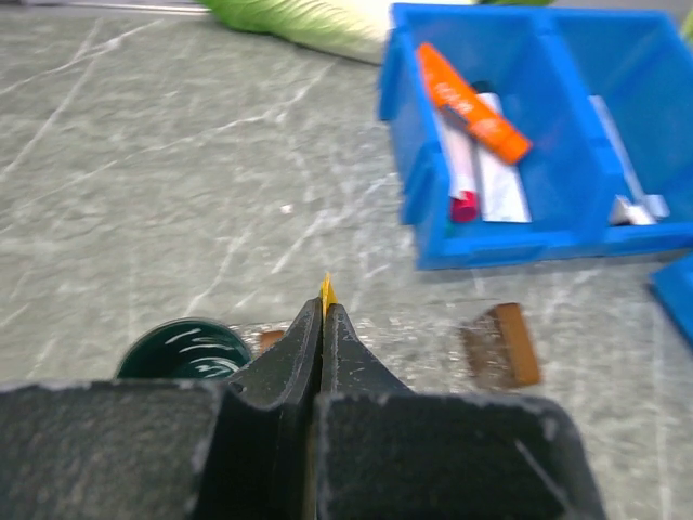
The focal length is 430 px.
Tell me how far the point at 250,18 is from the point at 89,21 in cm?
19.2

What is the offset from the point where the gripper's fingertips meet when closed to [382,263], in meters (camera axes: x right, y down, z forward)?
(0.042, -0.017, 0.256)

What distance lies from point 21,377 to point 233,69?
37.2 centimetres

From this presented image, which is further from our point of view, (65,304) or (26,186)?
(26,186)

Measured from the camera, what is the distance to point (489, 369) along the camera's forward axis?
32.4cm

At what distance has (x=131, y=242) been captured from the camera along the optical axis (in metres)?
0.384

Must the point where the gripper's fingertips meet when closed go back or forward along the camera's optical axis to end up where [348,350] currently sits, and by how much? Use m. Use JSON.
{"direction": "back", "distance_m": 0.051}

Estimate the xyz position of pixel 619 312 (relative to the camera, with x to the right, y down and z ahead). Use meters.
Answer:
(0.271, 0.049, 0.414)

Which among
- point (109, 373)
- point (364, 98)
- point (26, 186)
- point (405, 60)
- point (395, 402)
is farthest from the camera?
point (364, 98)

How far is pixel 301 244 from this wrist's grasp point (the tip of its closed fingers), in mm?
259

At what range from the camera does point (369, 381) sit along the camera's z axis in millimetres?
81

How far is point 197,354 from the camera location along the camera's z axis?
316 mm

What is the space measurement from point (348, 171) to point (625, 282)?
307 mm

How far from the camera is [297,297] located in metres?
0.381

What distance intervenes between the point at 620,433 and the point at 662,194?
0.852 ft

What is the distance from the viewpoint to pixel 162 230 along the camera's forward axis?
39.2 centimetres

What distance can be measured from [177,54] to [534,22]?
0.388 meters

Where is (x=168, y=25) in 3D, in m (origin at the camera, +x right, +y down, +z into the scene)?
(-0.212, -0.285, 0.504)

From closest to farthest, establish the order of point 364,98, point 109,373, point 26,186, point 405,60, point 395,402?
point 395,402 < point 109,373 < point 405,60 < point 26,186 < point 364,98

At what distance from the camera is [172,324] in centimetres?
26.9

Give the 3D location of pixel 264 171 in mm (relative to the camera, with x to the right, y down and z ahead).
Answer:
(-82, -93, 433)

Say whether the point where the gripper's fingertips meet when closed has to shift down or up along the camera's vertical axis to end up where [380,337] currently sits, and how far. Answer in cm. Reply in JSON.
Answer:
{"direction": "down", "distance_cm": 4.8}

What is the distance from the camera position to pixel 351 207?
0.427m

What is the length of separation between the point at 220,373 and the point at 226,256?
109 mm

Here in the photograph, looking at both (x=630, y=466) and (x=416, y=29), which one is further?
(x=416, y=29)

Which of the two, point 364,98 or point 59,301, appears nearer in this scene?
point 59,301

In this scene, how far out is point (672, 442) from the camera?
14.41 inches
